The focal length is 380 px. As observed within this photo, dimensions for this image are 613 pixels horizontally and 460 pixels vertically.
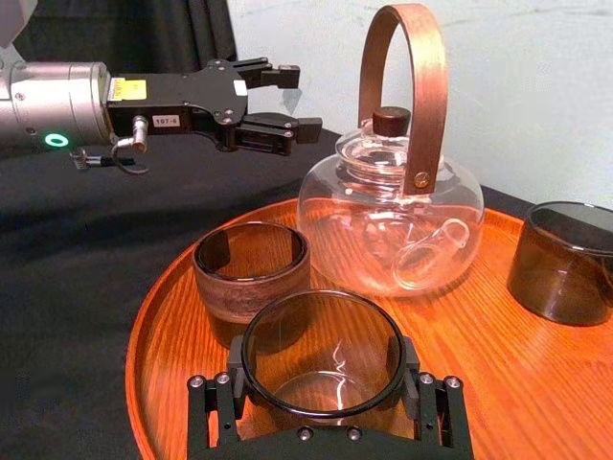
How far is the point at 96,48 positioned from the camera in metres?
0.807

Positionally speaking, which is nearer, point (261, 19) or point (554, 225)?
point (554, 225)

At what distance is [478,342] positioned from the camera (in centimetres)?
23.6

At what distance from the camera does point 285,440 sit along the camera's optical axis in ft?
0.393

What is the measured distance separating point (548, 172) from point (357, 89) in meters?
0.312

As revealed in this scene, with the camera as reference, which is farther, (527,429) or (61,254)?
(61,254)

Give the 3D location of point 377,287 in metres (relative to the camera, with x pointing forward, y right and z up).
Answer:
(0.260, 0.048, -0.036)

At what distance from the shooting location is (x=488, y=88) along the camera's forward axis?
0.420m

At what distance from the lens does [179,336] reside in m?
0.249

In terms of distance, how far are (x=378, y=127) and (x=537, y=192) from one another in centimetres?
24.9

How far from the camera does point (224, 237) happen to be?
259 mm

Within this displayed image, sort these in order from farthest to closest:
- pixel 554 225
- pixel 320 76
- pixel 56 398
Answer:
pixel 320 76
pixel 554 225
pixel 56 398

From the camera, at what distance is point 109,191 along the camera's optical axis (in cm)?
47.7

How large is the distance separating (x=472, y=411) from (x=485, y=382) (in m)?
0.022

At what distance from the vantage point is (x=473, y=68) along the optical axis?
427mm

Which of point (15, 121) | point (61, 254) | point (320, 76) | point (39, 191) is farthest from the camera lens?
point (320, 76)

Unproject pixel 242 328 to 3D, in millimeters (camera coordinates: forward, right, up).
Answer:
(221, -39, -54)

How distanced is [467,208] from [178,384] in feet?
0.718

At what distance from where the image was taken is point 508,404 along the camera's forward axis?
7.85 inches

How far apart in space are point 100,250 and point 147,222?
0.058 meters

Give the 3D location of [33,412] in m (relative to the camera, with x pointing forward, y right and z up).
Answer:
(0.209, -0.154, -0.099)

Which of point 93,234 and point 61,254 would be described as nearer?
point 61,254

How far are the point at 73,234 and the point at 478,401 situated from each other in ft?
1.281
